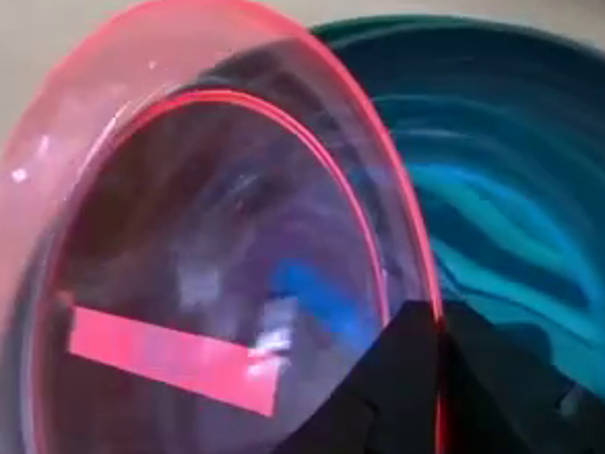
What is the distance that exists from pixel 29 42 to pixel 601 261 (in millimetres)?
256

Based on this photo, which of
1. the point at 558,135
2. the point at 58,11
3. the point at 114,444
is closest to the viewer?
the point at 114,444

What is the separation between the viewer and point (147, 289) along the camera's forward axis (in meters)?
0.158

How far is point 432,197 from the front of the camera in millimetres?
192

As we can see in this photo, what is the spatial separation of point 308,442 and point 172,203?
0.103m

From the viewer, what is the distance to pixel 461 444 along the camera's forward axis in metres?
0.085

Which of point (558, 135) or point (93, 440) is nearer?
point (93, 440)

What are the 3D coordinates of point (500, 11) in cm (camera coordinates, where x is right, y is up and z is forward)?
(7.8, 8.5, 25.4)

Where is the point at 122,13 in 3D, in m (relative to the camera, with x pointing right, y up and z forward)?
(-0.077, 0.093, 0.295)

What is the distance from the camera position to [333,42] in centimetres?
20.8

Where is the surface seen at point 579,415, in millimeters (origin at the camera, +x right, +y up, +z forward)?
(28, -19, 65)

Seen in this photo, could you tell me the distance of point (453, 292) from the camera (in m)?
0.186

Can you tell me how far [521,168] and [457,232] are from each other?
0.026 meters

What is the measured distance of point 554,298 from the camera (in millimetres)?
177

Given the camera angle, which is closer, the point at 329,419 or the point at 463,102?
the point at 329,419

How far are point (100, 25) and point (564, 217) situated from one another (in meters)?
0.216

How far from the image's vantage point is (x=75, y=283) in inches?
6.39

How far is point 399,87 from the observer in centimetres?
19.8

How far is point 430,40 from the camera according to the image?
196mm

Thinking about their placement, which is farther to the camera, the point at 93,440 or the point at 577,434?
the point at 93,440

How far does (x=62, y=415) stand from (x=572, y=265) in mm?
134

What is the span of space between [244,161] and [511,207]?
7.9cm

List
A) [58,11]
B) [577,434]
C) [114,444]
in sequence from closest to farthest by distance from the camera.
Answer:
[577,434] → [114,444] → [58,11]
